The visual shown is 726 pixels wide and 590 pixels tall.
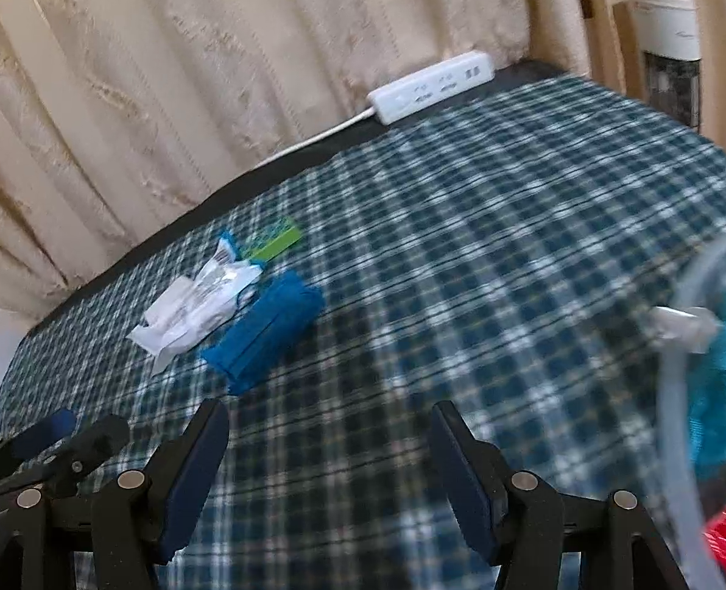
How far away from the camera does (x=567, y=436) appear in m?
0.151

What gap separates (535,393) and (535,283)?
0.073 meters

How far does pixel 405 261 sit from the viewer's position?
274mm

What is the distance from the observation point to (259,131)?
0.475m

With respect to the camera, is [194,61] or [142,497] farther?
[194,61]

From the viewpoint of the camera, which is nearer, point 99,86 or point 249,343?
point 249,343

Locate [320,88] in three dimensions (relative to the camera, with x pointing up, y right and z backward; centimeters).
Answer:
(28.2, -5.1, -45.3)

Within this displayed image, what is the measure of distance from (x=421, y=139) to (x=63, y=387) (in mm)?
550

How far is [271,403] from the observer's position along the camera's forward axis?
23.2 centimetres

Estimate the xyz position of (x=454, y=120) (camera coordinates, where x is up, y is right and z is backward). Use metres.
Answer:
(0.204, 0.111, -0.400)

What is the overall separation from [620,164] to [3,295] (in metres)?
0.961

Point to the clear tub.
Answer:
(690, 442)

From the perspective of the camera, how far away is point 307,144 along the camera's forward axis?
48.8 centimetres

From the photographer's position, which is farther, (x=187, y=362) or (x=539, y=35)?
(x=539, y=35)

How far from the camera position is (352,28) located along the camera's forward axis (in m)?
0.399

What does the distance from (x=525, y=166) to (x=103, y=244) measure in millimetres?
625

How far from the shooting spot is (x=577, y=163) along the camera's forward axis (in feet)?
0.883

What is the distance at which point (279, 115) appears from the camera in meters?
0.467
